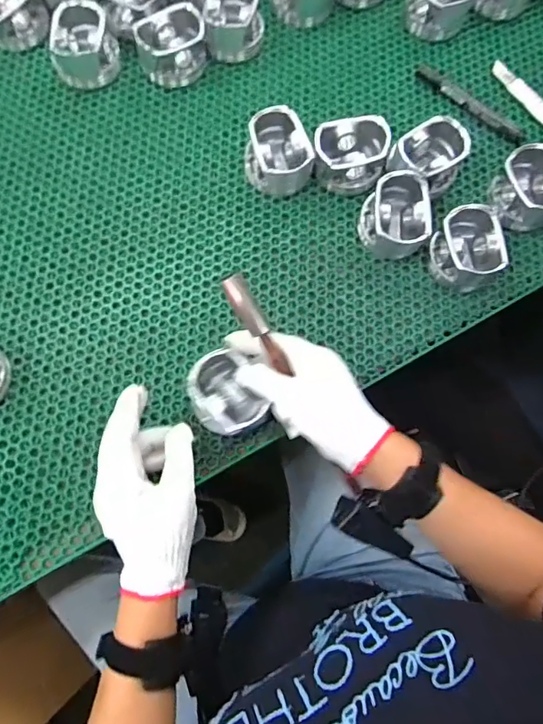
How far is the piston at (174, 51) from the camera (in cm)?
55.0
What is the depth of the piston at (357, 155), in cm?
52.0
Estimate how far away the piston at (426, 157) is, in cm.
52.4
